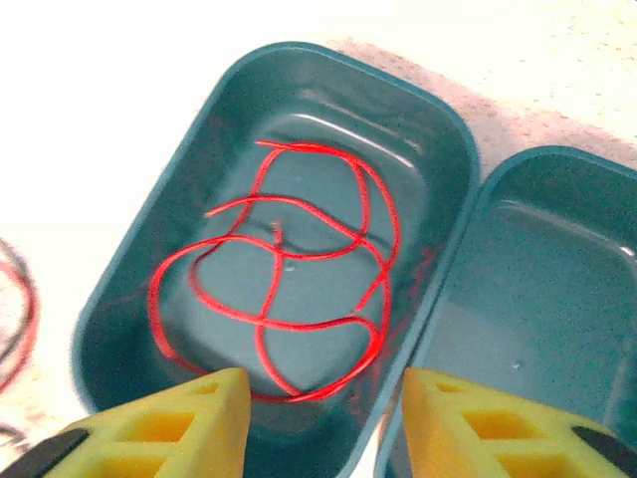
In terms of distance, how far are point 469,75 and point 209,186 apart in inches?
8.52

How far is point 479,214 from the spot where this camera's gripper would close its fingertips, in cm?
15.7

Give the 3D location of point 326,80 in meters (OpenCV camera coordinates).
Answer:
(0.004, -0.104, 0.248)

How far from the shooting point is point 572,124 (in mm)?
295

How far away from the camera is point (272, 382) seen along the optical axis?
25.6 centimetres

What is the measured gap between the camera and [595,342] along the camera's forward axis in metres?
0.262

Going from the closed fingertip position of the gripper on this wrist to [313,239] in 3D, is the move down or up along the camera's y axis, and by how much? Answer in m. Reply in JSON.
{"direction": "up", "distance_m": 0.037}

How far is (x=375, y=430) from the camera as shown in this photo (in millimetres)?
210

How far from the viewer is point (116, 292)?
21.6cm

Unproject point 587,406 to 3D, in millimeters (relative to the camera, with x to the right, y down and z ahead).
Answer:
(176, 108, 254)

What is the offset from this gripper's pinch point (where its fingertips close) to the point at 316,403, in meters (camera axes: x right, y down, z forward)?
(-0.004, 0.070, 0.160)

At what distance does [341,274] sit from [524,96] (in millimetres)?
199

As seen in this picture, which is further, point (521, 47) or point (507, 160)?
point (521, 47)

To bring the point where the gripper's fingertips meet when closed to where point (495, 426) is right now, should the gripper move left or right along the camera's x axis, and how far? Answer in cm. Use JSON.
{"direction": "right", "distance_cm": 3.1}

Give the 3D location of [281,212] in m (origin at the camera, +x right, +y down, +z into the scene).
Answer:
(-0.028, -0.022, 0.277)

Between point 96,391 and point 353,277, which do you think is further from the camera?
point 353,277

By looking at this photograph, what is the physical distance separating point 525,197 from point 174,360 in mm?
263

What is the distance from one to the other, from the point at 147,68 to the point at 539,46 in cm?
31.1

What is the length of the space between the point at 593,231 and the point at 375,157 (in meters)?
0.161

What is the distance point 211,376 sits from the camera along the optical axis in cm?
8.5

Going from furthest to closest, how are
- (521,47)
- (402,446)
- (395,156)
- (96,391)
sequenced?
(521,47) > (395,156) > (402,446) > (96,391)

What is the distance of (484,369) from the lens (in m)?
0.258

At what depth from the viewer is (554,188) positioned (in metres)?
0.251

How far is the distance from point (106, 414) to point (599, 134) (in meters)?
0.356

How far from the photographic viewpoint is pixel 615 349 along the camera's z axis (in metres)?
0.261

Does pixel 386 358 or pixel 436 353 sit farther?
pixel 436 353

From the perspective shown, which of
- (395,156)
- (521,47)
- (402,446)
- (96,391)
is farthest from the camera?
(521,47)
